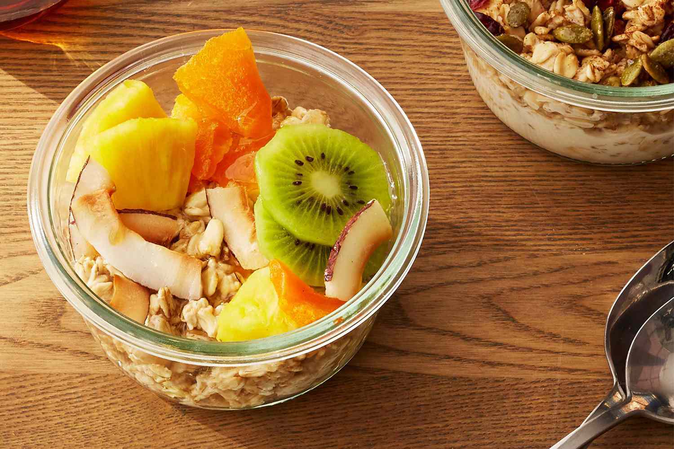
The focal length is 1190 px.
Would a 2 inches slot accommodate the pineapple chunk seen at (147, 161) widthwise?
yes
How wide is the jar rim seen at (251, 346) where the fingers would close on it?
4.2 inches
Find the distance between the kiwi slice seen at (318, 180) and the camera.
13.0 inches
Work out how far the pineapple chunk seen at (147, 161) is from the camera's viewpoint.
12.9 inches
Compute the real length of the pumpkin seed seen at (598, 28).
0.6 inches
